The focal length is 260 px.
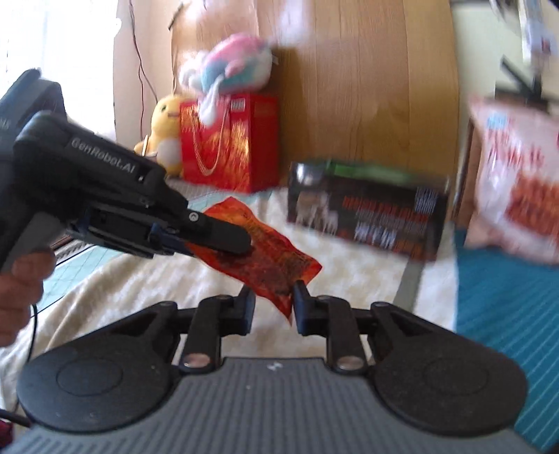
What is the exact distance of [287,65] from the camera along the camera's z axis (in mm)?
459

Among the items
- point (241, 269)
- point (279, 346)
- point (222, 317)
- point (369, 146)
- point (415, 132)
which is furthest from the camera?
point (369, 146)

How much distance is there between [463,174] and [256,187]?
384mm

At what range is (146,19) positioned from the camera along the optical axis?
2.017 ft

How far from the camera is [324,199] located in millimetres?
304

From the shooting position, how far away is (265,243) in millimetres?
147

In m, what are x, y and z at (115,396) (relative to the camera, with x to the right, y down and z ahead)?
(-0.033, 0.036, 0.038)

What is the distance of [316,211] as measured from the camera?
315 mm

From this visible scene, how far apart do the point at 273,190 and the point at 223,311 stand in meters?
0.420

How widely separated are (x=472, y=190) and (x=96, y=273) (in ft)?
1.749

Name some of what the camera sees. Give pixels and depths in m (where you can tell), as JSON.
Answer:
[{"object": "red gift bag", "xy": [227, 143], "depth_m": 0.480}, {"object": "plush toy", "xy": [227, 66], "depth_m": 0.380}, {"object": "teal mat", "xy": [507, 314]}, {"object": "yellow duck toy", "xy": [164, 133], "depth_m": 0.548}]

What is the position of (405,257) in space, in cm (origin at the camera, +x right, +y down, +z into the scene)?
(14.5, 3.6, 25.7)

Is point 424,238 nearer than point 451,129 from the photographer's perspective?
Yes

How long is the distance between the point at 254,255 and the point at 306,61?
1.475 feet

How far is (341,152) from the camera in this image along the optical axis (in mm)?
472

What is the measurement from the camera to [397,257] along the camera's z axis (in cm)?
25.9

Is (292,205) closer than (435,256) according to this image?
No

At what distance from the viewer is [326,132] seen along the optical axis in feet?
1.545
